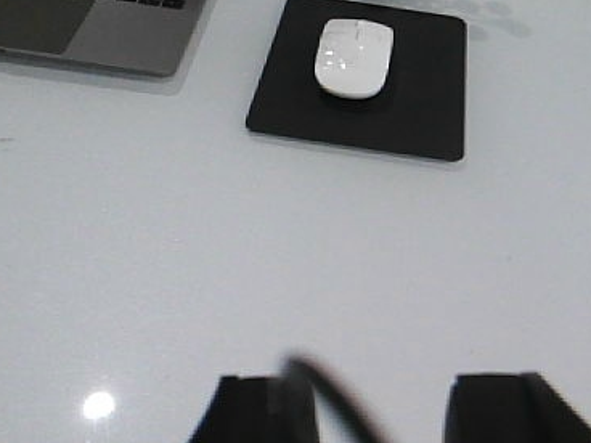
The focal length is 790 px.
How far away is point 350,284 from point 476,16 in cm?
35.7

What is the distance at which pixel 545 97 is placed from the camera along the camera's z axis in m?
0.639

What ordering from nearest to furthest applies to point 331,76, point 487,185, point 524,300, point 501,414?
1. point 501,414
2. point 524,300
3. point 487,185
4. point 331,76

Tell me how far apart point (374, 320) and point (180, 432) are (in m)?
0.128

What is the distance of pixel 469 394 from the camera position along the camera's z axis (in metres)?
0.106

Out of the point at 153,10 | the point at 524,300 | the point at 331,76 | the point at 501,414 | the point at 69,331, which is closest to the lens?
the point at 501,414

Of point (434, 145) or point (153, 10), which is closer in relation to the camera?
point (434, 145)

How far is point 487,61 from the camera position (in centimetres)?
67.0

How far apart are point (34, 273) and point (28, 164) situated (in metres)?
0.098

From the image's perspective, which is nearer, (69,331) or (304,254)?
(69,331)

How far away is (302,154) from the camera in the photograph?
569mm

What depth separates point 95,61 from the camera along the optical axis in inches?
24.33

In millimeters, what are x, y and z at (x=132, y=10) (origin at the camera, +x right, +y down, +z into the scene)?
(-134, -175, 672)

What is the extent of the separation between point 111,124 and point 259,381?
497 millimetres

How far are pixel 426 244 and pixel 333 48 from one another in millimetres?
199

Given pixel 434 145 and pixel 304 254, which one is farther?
pixel 434 145

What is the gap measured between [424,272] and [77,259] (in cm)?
21.1

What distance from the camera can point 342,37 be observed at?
2.093 ft

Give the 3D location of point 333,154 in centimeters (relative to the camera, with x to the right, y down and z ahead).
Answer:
(2.7, -4.8, 57.1)

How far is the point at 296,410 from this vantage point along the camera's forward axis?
103 millimetres

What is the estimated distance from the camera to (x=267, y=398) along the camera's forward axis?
0.336 ft

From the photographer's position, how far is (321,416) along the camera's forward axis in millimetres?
417

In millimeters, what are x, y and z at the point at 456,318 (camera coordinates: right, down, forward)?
(97, 58, 468)
